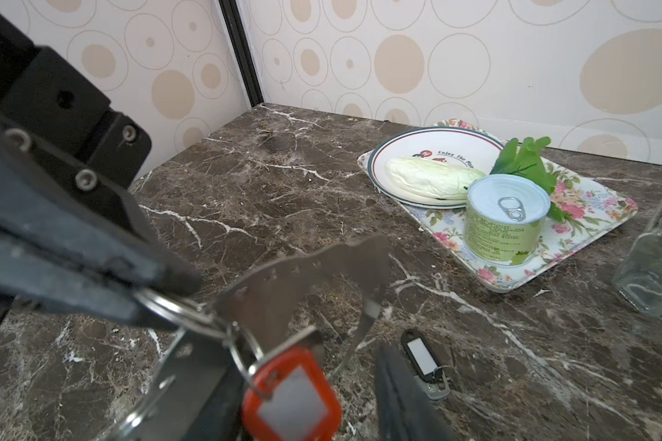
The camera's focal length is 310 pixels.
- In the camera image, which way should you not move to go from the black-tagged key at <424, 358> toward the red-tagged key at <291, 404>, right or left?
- right
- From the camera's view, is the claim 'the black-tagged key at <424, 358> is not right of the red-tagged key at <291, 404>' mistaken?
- yes
